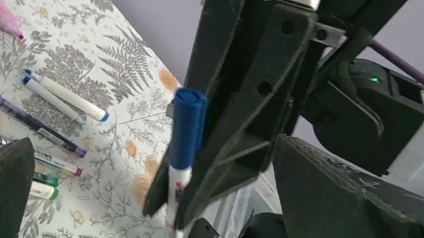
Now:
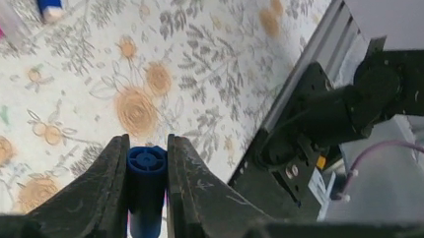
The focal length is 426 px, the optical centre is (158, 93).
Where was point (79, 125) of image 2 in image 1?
out of view
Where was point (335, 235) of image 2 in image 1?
on the gripper
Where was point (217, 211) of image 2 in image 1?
on the gripper
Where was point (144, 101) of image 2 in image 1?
out of view
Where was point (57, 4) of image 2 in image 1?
out of view
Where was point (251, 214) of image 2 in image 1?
on the gripper
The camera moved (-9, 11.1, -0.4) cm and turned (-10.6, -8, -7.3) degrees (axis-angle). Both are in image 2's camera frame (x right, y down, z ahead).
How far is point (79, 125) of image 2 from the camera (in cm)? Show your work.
In image 1: out of view, so can't triangulate
Estimated depth ≈ 29.8 cm
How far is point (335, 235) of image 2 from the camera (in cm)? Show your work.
In image 1: it moves with the camera, so can't triangulate
Estimated depth ≈ 3.3 cm
